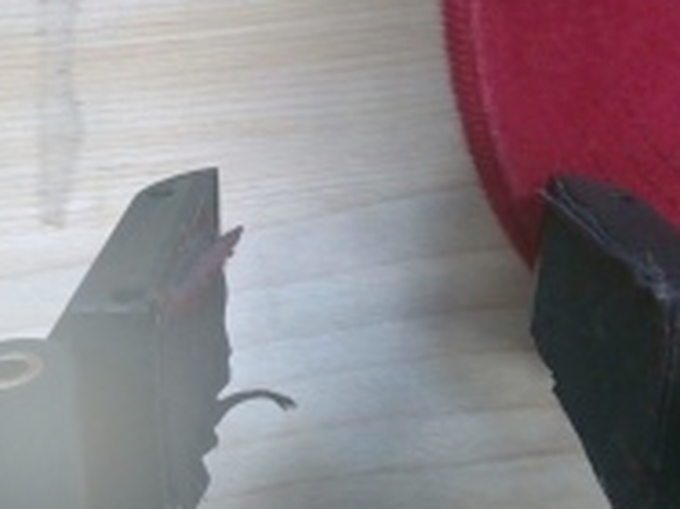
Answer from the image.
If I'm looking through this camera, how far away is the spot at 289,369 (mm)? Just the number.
137
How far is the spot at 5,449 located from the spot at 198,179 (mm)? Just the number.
49
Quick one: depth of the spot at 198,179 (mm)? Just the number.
103
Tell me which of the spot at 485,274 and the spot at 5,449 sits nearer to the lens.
spot at 5,449
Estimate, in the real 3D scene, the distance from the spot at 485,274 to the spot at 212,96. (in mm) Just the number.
67
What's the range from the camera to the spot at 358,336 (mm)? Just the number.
139
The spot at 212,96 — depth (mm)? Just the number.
164
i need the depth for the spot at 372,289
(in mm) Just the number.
143
